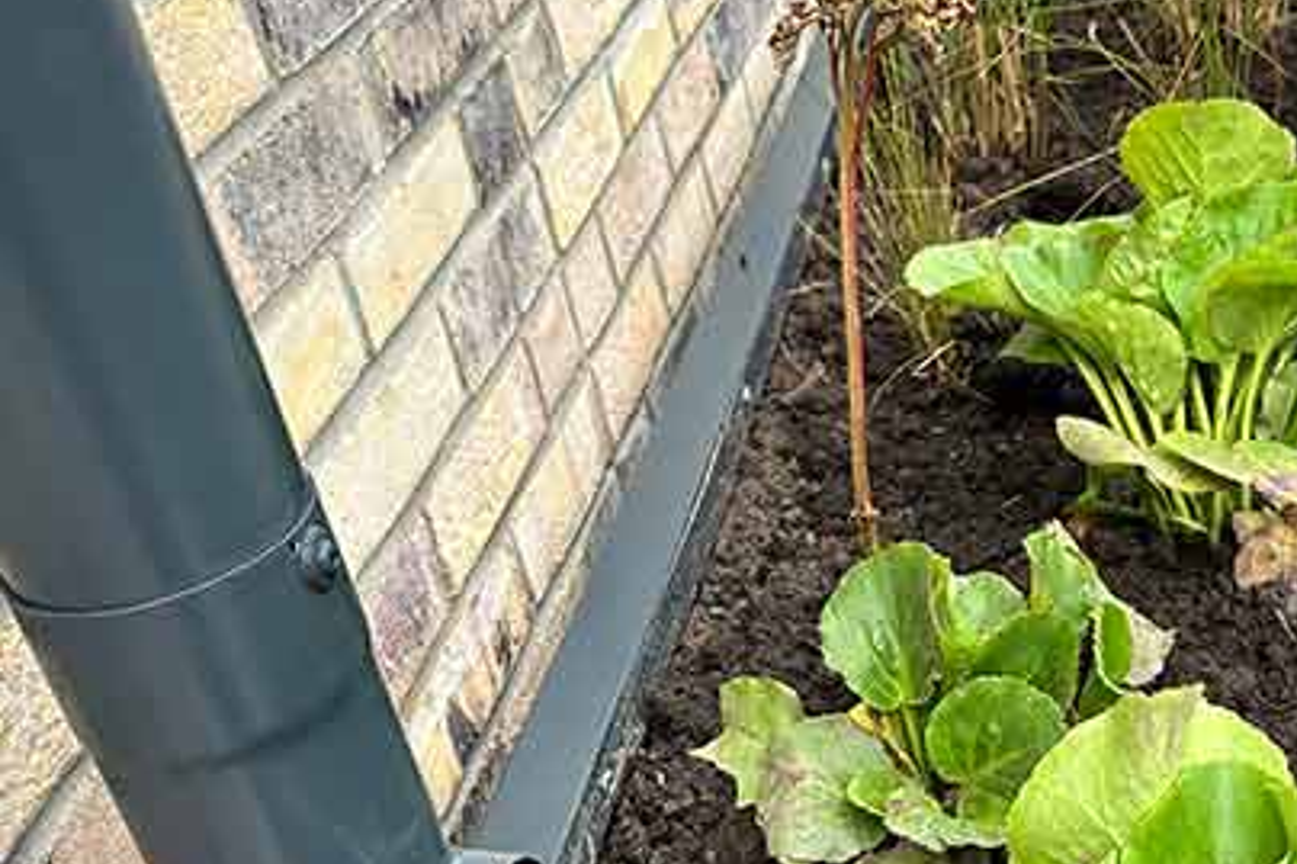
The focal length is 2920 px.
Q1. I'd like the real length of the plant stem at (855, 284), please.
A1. About 22 cm.

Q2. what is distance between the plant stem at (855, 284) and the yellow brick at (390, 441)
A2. About 26 cm.

